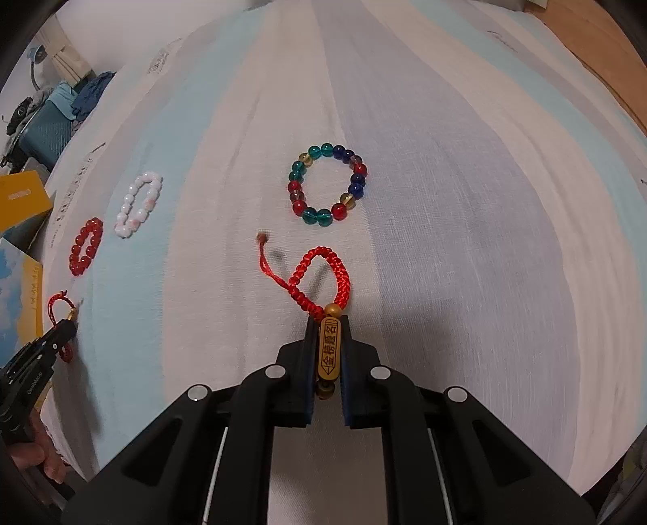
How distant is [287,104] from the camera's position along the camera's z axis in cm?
22.4

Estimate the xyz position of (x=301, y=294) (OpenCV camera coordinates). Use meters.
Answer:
(-0.015, 0.016, 0.127)

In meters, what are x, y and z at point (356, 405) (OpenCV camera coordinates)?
(0.008, 0.042, 0.065)

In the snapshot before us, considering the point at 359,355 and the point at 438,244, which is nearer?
the point at 359,355

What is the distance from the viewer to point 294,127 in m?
0.203

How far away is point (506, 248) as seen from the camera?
13.7 centimetres

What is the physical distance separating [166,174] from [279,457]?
0.881 feet

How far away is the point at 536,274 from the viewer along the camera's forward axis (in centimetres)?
12.8

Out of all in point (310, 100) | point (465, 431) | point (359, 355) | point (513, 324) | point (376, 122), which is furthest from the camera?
point (310, 100)

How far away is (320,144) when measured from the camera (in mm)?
188

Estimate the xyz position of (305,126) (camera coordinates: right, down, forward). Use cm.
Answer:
(-2.3, -12.5, 20.2)

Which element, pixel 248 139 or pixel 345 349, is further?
pixel 248 139

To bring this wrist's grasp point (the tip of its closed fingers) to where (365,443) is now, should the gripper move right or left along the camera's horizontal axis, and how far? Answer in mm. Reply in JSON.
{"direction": "right", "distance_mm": 18}

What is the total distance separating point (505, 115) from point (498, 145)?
0.072 m

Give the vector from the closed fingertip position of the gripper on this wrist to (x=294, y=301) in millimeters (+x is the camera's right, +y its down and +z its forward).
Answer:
(-21, -15, 10)

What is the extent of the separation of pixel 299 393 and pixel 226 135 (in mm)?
247

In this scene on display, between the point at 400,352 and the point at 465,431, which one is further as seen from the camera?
the point at 400,352

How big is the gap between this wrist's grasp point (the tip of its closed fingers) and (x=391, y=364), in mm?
37

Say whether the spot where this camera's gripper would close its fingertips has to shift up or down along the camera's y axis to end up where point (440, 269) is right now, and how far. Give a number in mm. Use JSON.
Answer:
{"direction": "up", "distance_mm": 33}

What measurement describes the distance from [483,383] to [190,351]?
0.596 ft

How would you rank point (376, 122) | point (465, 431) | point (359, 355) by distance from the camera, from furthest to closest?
point (376, 122)
point (359, 355)
point (465, 431)

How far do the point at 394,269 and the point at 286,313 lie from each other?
2.64 inches

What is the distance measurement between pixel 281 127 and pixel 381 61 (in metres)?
0.197

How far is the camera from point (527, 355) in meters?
0.111

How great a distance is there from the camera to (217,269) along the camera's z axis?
0.511 ft

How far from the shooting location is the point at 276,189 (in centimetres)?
17.5

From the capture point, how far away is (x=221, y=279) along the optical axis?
15.3 centimetres
